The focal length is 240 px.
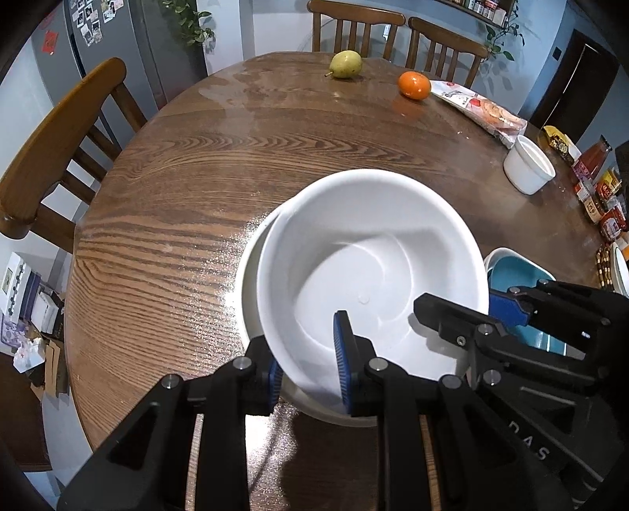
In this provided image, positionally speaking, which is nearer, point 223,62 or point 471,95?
point 471,95

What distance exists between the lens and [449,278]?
12.3 cm

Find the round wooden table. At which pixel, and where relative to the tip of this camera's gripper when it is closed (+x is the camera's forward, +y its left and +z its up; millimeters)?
[177,176], offset (94, 153, 124)

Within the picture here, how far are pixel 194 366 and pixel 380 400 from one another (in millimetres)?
139

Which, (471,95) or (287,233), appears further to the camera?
(471,95)

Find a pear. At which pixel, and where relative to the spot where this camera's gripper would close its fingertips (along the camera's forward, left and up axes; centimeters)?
(345,65), offset (18.6, -5.1, 36.5)

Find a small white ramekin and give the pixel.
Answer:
[528,165]

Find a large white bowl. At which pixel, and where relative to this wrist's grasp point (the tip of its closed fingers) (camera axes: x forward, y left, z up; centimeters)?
[369,251], offset (1.5, -3.3, 3.8)

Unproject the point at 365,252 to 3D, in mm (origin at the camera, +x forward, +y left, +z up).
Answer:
(145, -30, 3)

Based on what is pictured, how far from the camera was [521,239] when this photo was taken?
219 mm

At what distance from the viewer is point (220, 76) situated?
35.6cm

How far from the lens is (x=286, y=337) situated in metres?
0.10

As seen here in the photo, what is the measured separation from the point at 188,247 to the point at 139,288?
0.195ft

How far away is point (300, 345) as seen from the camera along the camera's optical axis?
0.11 metres

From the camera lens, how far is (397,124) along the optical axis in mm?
290

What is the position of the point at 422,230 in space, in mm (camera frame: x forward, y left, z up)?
(130, -61, 16)

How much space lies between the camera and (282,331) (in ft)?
0.31

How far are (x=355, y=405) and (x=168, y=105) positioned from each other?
1.594ft

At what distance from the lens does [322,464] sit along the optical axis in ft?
0.40

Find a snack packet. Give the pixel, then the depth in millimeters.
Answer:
[479, 109], 301 millimeters

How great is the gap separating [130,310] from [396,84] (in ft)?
1.77

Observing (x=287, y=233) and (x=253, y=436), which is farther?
(x=253, y=436)
